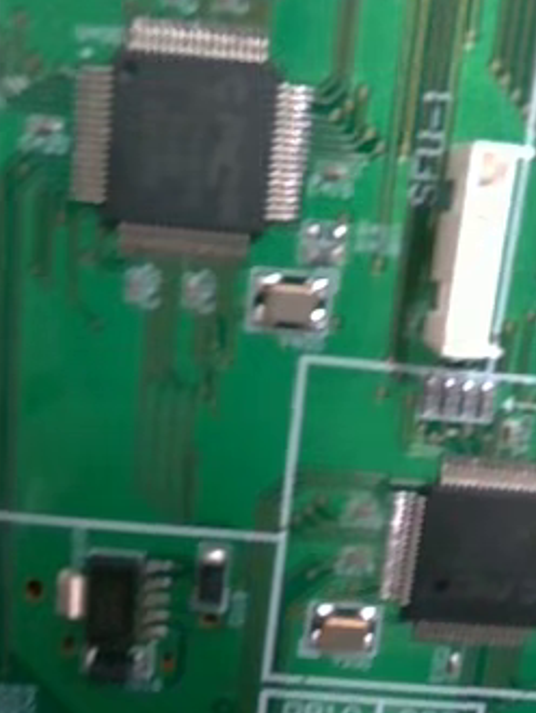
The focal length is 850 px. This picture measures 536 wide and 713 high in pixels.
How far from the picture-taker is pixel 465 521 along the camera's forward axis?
57 mm

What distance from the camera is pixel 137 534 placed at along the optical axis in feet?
0.189

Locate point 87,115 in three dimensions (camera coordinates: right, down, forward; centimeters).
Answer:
(-1.1, -1.5, 5.2)

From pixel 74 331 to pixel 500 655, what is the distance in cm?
3.8

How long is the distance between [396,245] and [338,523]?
0.063 feet

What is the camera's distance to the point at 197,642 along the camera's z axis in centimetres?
5.9

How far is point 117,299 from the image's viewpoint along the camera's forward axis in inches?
2.14

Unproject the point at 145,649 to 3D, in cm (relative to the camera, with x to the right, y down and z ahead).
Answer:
(-0.9, 2.1, 5.9)

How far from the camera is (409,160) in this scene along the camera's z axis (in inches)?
2.11

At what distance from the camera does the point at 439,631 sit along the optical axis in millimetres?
59

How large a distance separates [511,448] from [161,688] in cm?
3.0

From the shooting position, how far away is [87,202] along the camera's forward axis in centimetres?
5.3

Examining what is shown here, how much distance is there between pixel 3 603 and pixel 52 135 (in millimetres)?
32

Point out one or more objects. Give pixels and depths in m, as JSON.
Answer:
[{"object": "board", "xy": [171, 428], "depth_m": 0.056}]

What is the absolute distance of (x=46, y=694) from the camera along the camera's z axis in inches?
2.35
